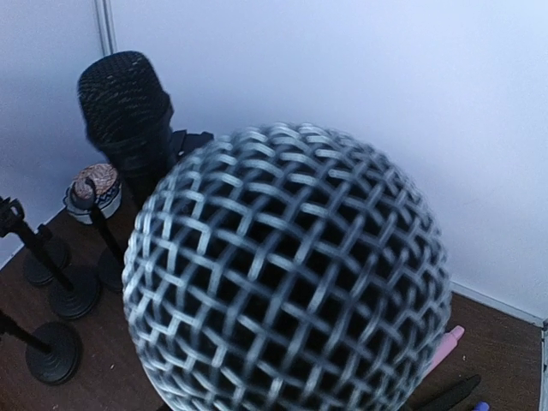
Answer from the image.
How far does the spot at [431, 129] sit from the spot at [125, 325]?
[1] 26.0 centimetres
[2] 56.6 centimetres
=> 2
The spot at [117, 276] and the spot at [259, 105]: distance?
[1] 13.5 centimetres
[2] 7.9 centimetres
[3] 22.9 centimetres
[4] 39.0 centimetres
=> 4
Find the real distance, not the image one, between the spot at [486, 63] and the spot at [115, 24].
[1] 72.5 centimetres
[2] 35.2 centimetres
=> 1
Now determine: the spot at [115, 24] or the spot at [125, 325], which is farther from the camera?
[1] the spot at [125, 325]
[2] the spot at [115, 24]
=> 2
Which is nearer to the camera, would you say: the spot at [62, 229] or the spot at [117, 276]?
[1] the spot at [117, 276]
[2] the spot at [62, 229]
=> 1
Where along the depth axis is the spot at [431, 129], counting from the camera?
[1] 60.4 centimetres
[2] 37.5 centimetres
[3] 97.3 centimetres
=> 2
